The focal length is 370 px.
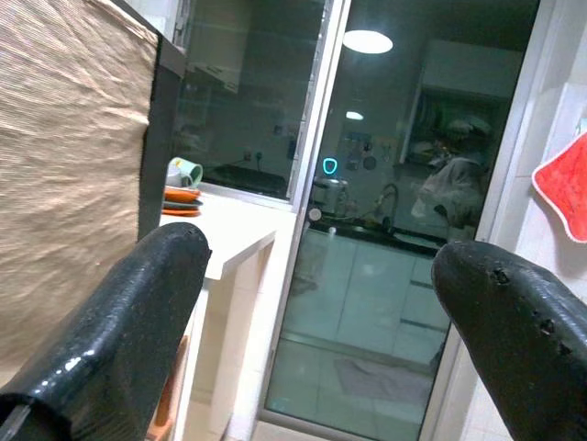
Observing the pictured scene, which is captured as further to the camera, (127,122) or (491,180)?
(491,180)

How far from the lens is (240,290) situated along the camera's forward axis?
93.5 cm

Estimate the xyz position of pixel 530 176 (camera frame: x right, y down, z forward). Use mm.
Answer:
(644, -108, 1011)

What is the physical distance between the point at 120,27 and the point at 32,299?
0.277m

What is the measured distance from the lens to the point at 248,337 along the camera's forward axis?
113.0 cm

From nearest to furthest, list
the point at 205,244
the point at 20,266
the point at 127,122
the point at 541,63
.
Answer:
the point at 205,244 < the point at 20,266 < the point at 127,122 < the point at 541,63

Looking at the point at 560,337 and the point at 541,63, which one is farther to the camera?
the point at 541,63

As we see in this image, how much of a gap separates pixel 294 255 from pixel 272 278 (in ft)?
0.404

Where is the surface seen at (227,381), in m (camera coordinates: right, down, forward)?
(-0.176, 0.438, 0.994)

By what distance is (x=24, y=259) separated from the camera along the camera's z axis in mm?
314

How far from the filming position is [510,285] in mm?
72

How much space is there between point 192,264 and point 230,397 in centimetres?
111.3

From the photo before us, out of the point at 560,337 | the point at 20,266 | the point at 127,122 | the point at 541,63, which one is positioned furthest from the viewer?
the point at 541,63

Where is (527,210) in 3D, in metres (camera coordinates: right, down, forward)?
(0.633, -0.016, 1.006)

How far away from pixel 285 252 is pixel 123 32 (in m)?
0.800

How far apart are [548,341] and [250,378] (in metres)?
1.192

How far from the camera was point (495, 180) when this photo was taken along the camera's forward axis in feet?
3.677

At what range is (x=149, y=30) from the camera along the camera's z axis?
0.429 metres

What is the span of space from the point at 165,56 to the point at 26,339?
13.82 inches

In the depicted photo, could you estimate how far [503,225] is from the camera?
1.087 metres

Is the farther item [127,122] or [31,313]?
[127,122]

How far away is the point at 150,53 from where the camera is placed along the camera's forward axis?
17.45 inches

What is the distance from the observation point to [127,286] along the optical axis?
0.066 metres
